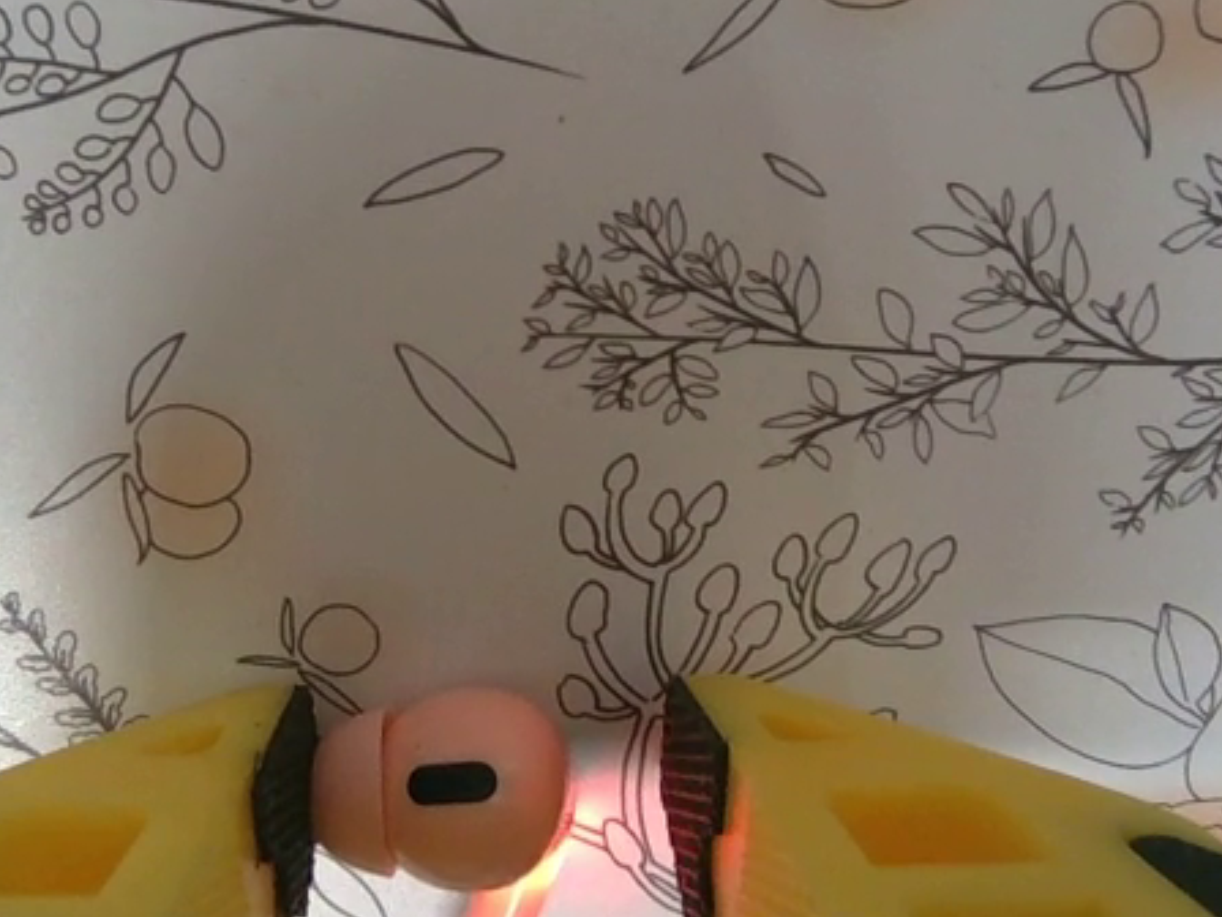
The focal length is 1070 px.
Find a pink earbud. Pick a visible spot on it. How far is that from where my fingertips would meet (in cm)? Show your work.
Where the fingertips would meet: at (493, 727), depth ≈ 9.3 cm
Pink earbud: at (445, 787), depth ≈ 8.7 cm
Ahead = object depth - fingertip depth = 8.7 - 9.3 = -0.6 cm
Right of the fingertips ≈ -0.4 cm
Down from the fingertips ≈ 0.2 cm
Total distance = √(ahead² + right² + down²) = √((-0.6)² + (-0.4)² + 0.2²) = 0.7 cm
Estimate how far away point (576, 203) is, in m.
0.08
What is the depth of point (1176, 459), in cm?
9.2
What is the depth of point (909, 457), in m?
0.09
